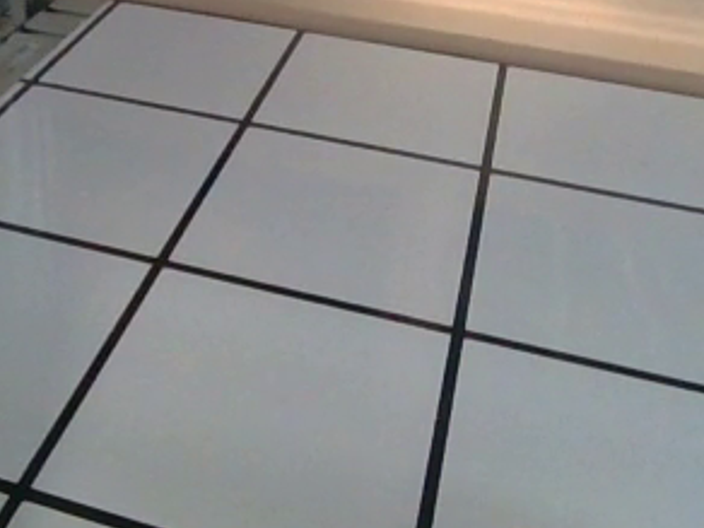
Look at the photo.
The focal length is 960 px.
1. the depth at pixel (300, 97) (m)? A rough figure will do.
0.42 m
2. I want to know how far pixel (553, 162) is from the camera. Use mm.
397 mm
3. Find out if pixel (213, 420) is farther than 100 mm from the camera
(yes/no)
yes
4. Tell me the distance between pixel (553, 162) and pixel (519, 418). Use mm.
146 mm
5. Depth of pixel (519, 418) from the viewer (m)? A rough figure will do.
0.28 m
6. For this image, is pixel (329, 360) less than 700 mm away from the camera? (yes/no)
yes
